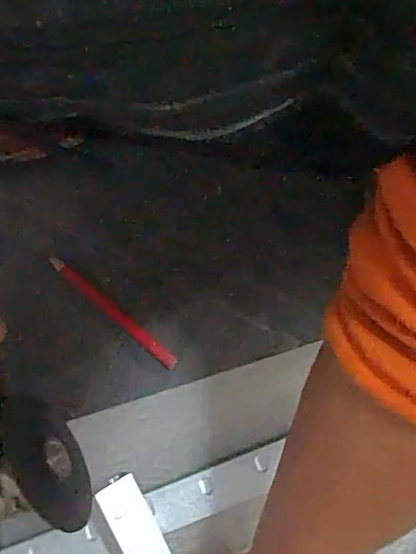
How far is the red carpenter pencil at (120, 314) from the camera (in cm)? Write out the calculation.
Edge pixels: (52, 257), (175, 367)
Actual size across the line of sight ≈ 15.8 cm
Size in the image = √((175 − 52)² + (367 − 257)²) = 165 px
Focal length ≈ 540 px
Depth = focal length × actual size / size in the image = 540 × 15.8 / 165 = 51.7 cm
